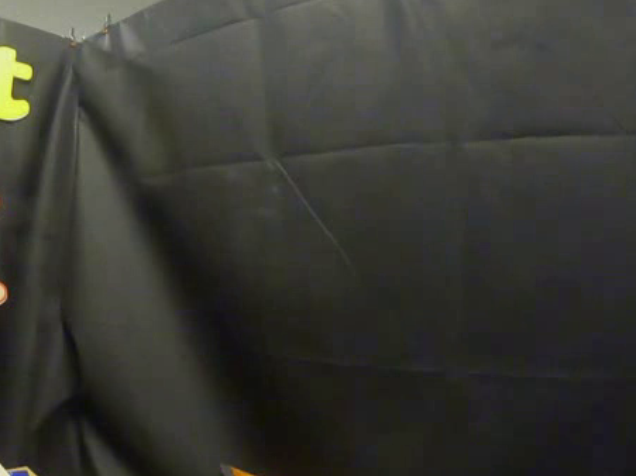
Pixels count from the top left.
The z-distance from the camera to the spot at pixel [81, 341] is 89 centimetres.
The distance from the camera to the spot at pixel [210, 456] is 78 centimetres.
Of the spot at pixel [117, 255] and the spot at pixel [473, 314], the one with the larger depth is the spot at pixel [117, 255].
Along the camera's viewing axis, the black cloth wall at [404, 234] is 74 centimetres out.
